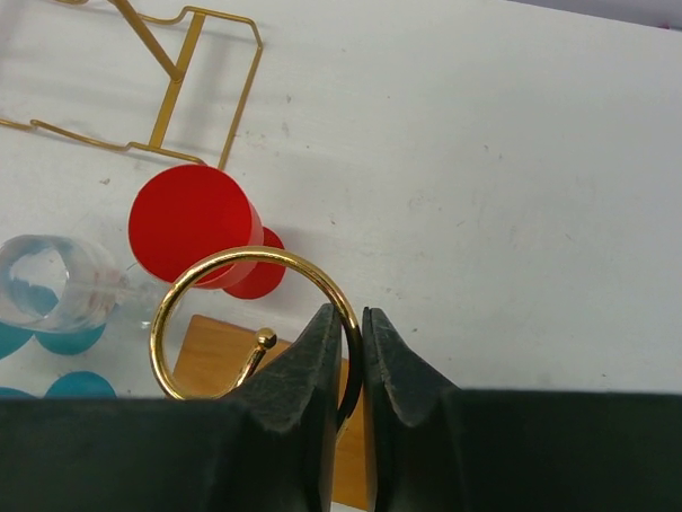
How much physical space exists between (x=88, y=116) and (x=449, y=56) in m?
0.39

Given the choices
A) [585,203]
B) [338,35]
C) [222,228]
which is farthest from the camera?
[338,35]

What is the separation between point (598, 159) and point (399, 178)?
0.664ft

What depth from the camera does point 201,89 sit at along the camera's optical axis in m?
0.52

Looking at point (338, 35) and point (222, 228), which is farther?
point (338, 35)

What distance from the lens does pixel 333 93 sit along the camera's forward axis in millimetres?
508

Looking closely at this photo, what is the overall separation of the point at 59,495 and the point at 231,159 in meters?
0.50

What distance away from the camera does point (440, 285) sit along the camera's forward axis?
1.561ft

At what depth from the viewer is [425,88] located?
0.50 m

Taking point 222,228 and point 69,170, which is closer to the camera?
point 222,228

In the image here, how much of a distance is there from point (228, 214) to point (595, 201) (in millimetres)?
363

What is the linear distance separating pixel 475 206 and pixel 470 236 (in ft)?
0.10

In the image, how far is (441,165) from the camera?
492mm

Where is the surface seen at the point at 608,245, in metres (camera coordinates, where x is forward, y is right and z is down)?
(0.471, 0.264, -0.011)

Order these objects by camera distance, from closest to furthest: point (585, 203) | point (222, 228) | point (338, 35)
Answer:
point (222, 228)
point (585, 203)
point (338, 35)

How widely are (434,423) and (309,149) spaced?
0.48 meters

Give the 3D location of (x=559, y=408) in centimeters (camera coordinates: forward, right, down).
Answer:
(3.3, 1.5, 1.0)

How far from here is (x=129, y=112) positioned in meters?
0.52

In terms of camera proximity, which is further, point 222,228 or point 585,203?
point 585,203

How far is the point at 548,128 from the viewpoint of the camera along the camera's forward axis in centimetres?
49.0

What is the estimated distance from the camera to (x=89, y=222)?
50.4cm

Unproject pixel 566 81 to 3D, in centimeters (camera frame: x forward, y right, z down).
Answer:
(49.5, 23.4, -18.1)

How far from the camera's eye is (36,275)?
31.8 centimetres
